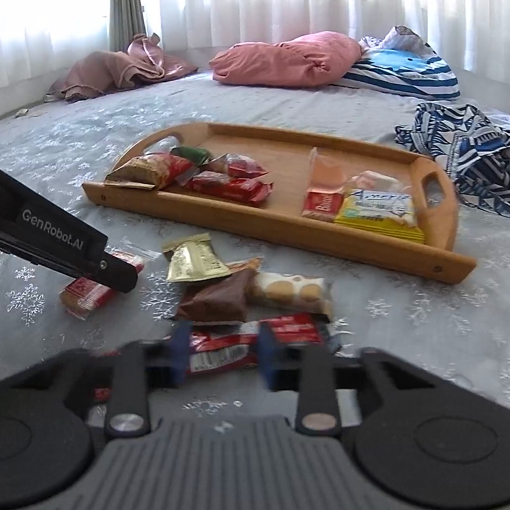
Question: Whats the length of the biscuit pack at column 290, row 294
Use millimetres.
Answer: 50

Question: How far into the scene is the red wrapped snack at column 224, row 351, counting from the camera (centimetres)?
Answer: 16.4

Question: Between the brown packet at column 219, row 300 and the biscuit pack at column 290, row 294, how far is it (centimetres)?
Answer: 4.8

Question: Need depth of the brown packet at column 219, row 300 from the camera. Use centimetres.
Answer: 17.5

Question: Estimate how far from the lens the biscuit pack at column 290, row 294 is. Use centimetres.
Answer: 19.7

